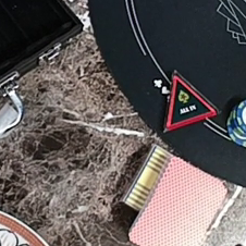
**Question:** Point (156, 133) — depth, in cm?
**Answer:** The camera is 39.5 centimetres from point (156, 133).

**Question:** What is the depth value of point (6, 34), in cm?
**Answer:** Approximately 36.4 centimetres.

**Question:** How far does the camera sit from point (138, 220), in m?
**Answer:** Approximately 0.335 metres.

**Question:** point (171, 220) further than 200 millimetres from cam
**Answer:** Yes.

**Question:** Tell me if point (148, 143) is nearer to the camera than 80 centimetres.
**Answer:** Yes.

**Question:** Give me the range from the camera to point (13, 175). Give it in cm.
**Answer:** Somewhere near 35.5 centimetres.

